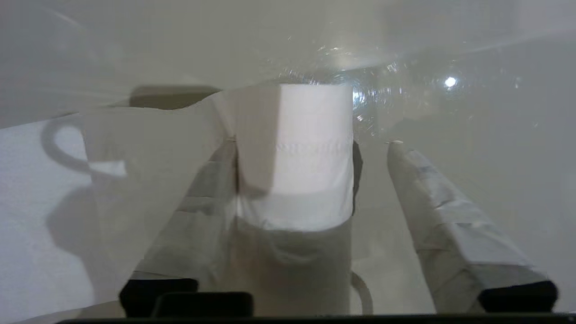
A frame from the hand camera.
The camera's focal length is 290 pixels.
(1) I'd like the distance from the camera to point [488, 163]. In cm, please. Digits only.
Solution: 16.9
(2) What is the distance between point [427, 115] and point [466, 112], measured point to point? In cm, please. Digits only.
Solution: 2.3
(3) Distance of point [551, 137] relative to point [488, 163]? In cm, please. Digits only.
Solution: 3.8
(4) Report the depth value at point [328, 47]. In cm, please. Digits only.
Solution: 15.6
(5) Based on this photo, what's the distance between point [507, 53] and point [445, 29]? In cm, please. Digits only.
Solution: 3.7
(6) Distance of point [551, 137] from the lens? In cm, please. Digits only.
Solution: 16.7
